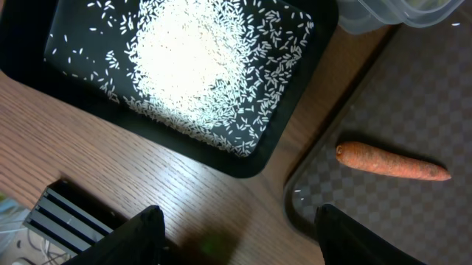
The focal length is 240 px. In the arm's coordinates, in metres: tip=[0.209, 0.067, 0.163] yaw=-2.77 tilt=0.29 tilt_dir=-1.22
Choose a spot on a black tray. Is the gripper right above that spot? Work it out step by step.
Black tray: at (26, 18)
Spot straight below the gripper: (236, 137)
Error right in the image ≈ -0.198 m
Error up in the image ≈ 0.117 m
Image right, in the arm's axes = (cos(yaw), sin(yaw)) = (cos(-2.77), sin(-2.77)) = (-0.932, -0.363)
Image up, in the arm's axes = (-sin(yaw), cos(yaw)) = (0.363, -0.932)
Move = error right · image right + error up · image up = -0.198 · (-0.932, -0.363) + 0.117 · (0.363, -0.932) = (0.227, -0.037) m
Goal = tip + move = (0.209, 0.067) + (0.227, -0.037) = (0.436, 0.030) m
Distance to move = √(0.227² + (-0.037)²) = 0.230 m
Lined up (within 0.02 m)? 0.230 ≥ 0.02, so no
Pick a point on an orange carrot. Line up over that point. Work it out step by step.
Orange carrot: at (359, 155)
Spot straight below the gripper: (236, 137)
Error right in the image ≈ 0.124 m
Error up in the image ≈ -0.013 m
Image right, in the arm's axes = (cos(yaw), sin(yaw)) = (cos(-2.77), sin(-2.77)) = (-0.932, -0.363)
Image up, in the arm's axes = (-sin(yaw), cos(yaw)) = (0.363, -0.932)
Move = error right · image right + error up · image up = 0.124 · (-0.932, -0.363) + (-0.013) · (0.363, -0.932) = (-0.120, -0.033) m
Goal = tip + move = (0.209, 0.067) + (-0.120, -0.033) = (0.089, 0.034) m
Distance to move = √((-0.120)² + (-0.033)²) = 0.124 m
Lined up to begin with (within 0.02 m)? 0.124 ≥ 0.02, so no
